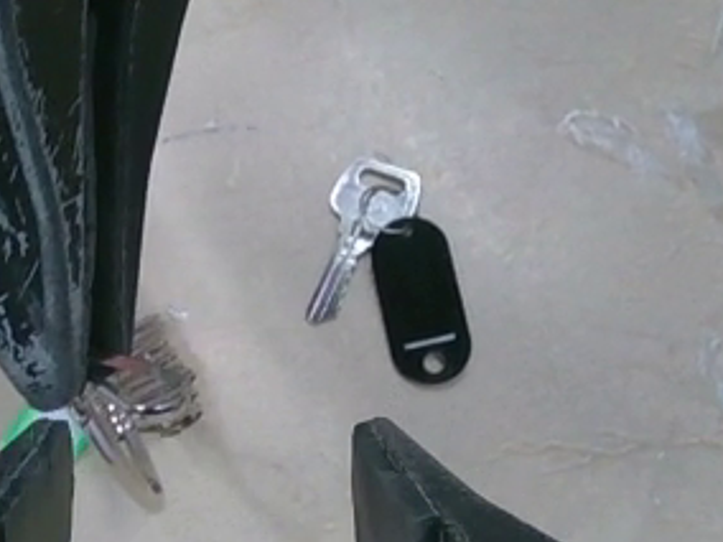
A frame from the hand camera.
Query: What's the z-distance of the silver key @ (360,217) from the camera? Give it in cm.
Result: 29.7 centimetres
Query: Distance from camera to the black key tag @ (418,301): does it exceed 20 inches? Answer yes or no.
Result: No
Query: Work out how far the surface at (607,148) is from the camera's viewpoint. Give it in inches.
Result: 12.1 inches
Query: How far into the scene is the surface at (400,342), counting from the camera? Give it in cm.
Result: 28.4 centimetres
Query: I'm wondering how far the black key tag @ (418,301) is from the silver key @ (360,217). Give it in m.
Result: 0.031 metres
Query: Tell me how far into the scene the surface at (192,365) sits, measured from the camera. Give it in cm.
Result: 28.4 centimetres
